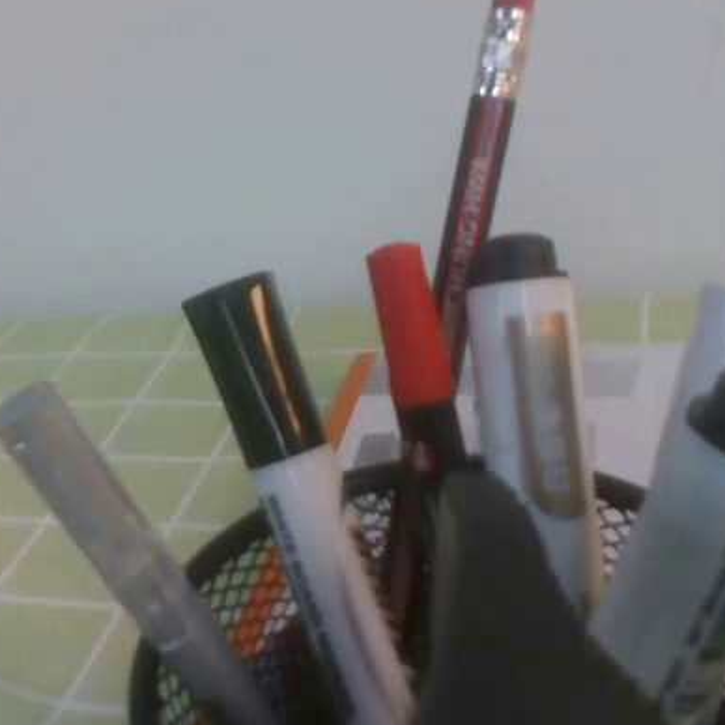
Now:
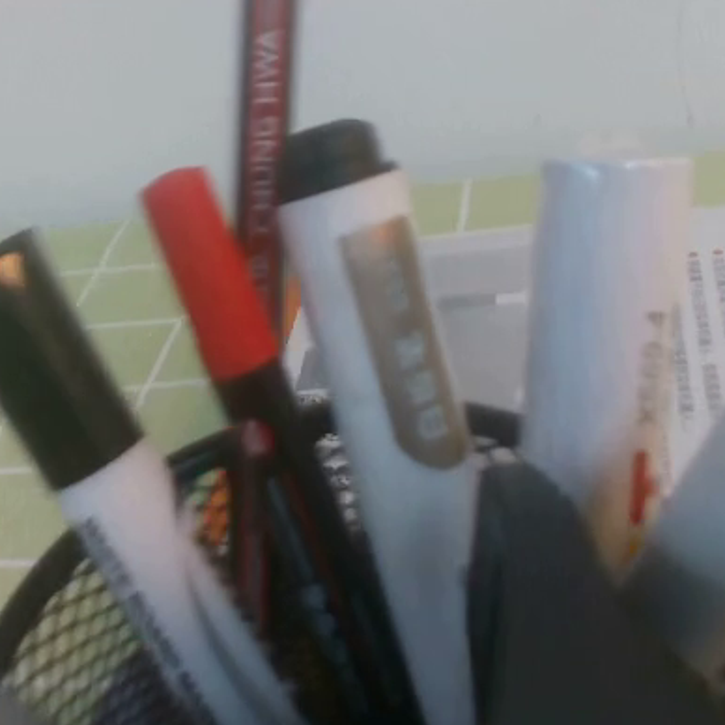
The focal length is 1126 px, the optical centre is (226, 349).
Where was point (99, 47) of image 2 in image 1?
[192, 155]
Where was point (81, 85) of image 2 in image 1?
[171, 186]
